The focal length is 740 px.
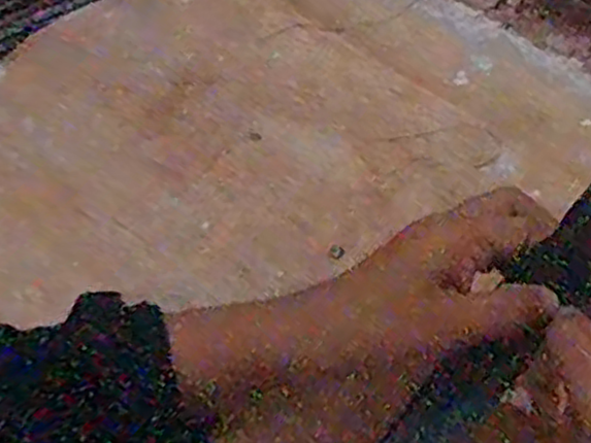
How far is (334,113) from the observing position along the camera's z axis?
450 millimetres

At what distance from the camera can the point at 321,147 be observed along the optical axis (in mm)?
441

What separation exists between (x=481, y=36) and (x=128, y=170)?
23.8 centimetres

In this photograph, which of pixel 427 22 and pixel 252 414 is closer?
pixel 252 414

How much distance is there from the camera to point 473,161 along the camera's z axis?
42.8 cm

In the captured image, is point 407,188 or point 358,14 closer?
point 407,188

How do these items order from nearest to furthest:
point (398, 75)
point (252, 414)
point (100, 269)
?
point (252, 414) < point (100, 269) < point (398, 75)

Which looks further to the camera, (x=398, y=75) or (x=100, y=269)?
(x=398, y=75)

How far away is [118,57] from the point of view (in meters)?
0.477

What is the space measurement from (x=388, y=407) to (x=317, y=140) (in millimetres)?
158

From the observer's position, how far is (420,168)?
429 mm

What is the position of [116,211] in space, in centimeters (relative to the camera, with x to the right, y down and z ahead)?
(-9.6, -0.8, 43.0)

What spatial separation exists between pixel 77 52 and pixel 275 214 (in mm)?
167

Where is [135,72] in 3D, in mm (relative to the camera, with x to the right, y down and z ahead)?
(-99, -95, 475)

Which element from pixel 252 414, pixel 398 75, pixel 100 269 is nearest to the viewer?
pixel 252 414

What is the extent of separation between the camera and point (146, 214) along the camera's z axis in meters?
0.427

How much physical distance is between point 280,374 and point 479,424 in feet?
0.322

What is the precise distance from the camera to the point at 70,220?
428 millimetres

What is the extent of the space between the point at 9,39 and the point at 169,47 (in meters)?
0.094

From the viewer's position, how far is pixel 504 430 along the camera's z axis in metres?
0.363

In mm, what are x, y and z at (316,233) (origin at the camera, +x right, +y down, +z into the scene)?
(12, 5, 419)

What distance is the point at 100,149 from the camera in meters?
0.451

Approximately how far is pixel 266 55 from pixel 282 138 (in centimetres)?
6.5
